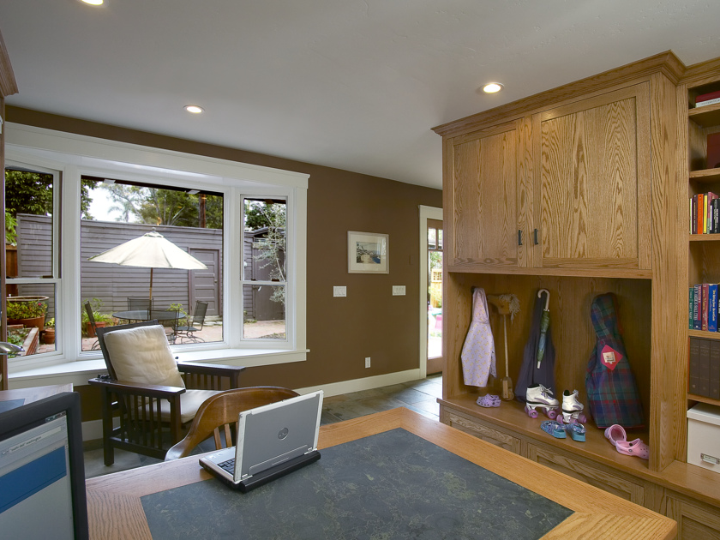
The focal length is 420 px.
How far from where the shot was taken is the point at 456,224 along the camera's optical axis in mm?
2883

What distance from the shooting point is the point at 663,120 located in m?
1.97

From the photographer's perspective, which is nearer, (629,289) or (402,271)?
(629,289)

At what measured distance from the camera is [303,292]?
414 centimetres

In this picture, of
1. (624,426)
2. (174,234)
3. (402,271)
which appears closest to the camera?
(624,426)

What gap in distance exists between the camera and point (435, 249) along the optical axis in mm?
5477

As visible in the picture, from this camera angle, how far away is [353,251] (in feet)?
14.8

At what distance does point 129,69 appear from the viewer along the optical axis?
2.27 m

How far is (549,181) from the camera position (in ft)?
7.82

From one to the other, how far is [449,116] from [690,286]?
1727mm

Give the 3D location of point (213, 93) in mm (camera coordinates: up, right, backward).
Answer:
(1062, -880, -2574)

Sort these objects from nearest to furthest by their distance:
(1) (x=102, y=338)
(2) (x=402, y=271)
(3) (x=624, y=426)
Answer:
(3) (x=624, y=426) → (1) (x=102, y=338) → (2) (x=402, y=271)

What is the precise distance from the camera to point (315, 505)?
108 centimetres

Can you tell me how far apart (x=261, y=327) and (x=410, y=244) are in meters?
1.99

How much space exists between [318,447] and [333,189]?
3282 millimetres

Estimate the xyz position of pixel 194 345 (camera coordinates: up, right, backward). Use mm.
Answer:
(-688, -1501, -3872)

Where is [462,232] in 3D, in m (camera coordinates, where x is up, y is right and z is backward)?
(0.25, 0.69, -2.85)

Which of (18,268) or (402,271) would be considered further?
(402,271)

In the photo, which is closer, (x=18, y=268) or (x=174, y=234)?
(x=18, y=268)

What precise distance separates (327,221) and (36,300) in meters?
2.47

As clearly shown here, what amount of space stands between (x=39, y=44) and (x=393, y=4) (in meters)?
1.68

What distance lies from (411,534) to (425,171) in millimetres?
3872

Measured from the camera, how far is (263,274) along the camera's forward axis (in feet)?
13.5
